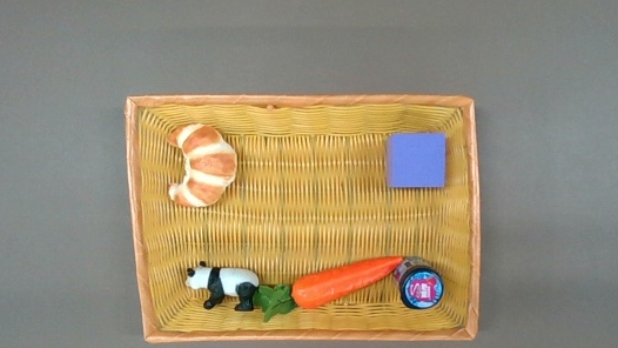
Can you tell whether the basket is broader than 40 centimeters? no
Give the depth of the basket relative to the camera. Use cm. around 58.1 centimeters
What is the real-world size of the basket at its longest? Use cm. around 39.7 centimeters
